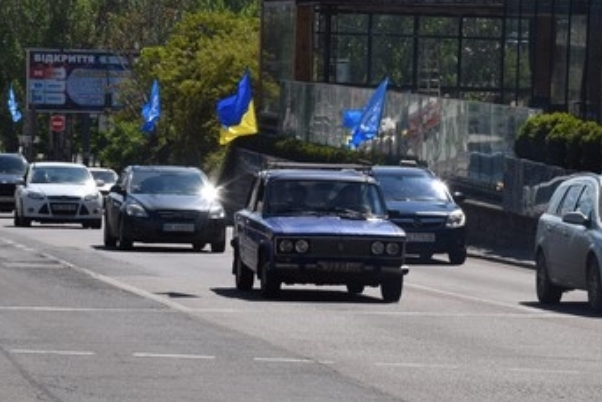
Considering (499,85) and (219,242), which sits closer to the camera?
(219,242)

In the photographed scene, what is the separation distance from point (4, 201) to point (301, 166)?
108 ft

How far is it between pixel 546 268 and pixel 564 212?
2.35 ft

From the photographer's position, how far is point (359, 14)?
7236 centimetres

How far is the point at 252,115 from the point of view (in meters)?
73.9

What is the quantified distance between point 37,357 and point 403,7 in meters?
54.4

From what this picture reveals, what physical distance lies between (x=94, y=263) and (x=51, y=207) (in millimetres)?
16125

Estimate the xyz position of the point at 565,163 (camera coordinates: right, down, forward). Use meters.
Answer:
(5.15, -0.74, 43.71)

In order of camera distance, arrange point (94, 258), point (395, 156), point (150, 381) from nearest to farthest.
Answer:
point (150, 381) → point (94, 258) → point (395, 156)

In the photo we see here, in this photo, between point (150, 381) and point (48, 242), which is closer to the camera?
point (150, 381)

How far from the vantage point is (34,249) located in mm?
37225

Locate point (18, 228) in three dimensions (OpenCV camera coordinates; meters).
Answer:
(-6.05, 0.58, 48.34)

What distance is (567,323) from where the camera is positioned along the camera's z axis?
23326mm

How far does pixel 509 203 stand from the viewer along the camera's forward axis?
45.1 meters

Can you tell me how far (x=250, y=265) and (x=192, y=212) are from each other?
38.7 feet

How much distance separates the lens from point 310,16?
240ft

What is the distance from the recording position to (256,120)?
77313 millimetres

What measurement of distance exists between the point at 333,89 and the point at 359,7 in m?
6.01

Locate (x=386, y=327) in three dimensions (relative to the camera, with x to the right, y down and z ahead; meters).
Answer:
(0.84, 1.24, 22.11)

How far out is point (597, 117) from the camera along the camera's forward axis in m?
55.7

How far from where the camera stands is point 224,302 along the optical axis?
82.6 ft

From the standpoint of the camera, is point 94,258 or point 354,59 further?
point 354,59

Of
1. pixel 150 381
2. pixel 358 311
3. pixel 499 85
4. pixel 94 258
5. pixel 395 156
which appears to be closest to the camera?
pixel 150 381
